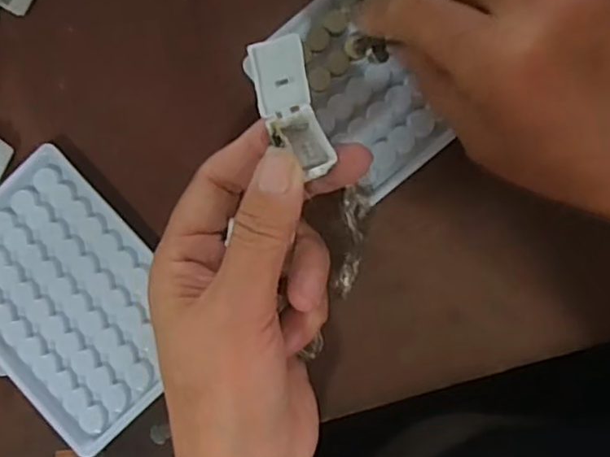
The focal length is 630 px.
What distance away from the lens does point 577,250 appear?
1.006 ft

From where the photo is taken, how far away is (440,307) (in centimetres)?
31.1

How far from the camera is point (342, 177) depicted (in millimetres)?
246

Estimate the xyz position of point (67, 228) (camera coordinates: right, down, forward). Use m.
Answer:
(-0.120, 0.000, 0.306)

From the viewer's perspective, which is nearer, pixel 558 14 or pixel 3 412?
pixel 558 14

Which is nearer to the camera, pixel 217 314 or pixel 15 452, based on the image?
pixel 217 314

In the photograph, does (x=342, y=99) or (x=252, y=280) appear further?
(x=342, y=99)

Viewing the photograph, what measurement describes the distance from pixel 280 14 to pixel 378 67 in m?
0.06

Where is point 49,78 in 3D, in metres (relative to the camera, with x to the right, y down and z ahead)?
(-0.134, -0.079, 0.318)

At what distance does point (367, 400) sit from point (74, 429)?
145 millimetres

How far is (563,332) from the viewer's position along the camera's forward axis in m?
0.31

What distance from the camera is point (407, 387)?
308 millimetres

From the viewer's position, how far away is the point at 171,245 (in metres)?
0.24

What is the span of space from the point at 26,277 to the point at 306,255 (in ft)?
0.50

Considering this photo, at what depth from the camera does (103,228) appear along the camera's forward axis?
305 millimetres

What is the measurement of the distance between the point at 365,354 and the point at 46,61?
222mm

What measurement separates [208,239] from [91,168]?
0.320 feet

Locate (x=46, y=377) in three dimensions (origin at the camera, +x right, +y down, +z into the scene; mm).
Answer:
(-129, 75, 298)

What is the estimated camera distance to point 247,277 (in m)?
0.22

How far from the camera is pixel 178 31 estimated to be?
0.32m

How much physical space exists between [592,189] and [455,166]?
0.06 m
